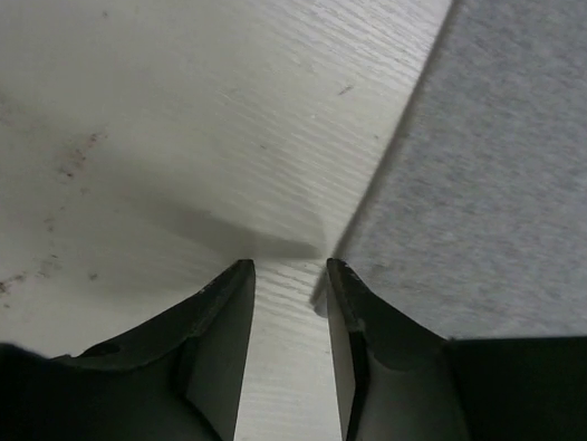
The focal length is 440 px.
| the grey fabric at (532, 135) distance to camera (cm) | 16.3 |
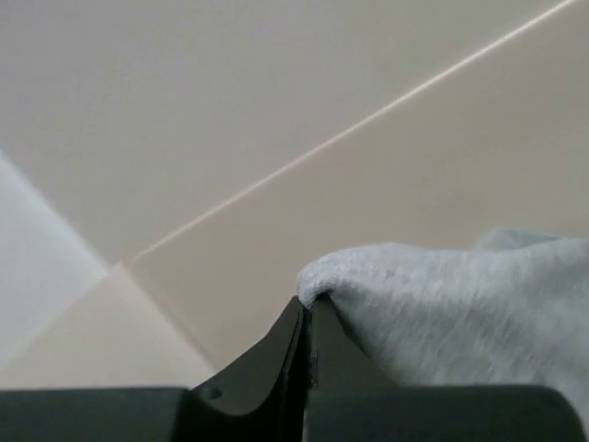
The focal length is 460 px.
| point (426, 42) distance to camera (cm) | 51.5 |
